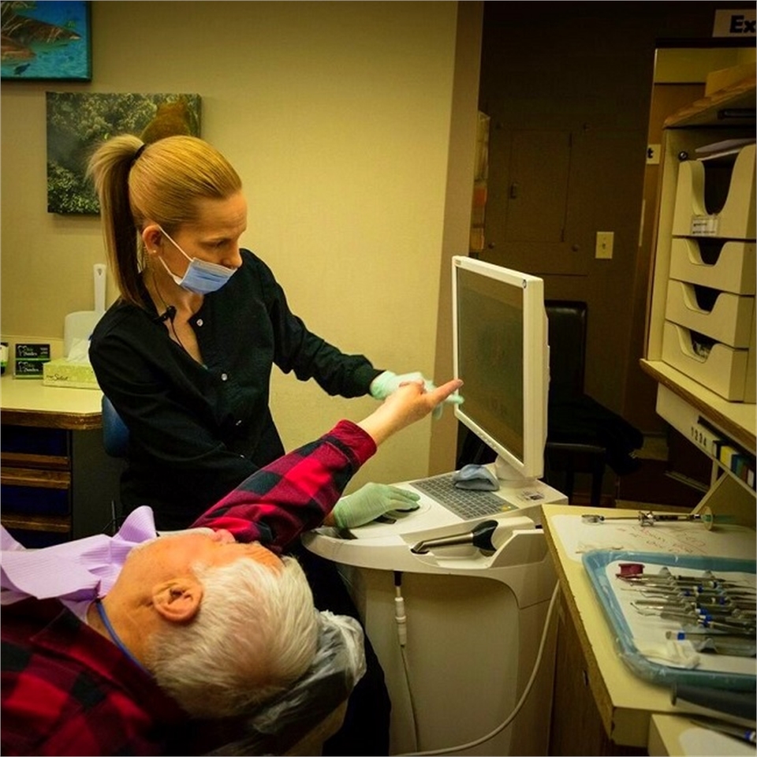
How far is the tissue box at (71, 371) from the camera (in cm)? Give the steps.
Edge pixels: (43, 372), (96, 377)
Physical span ≈ 16.8 cm
Span in pixels = √((96 - 43)² + (377 - 372)²) = 53 px
Focal length ≈ 790 px
Depth = focal length · physical span / span in pixels = 790 · 16.8 / 53 = 250.4 cm
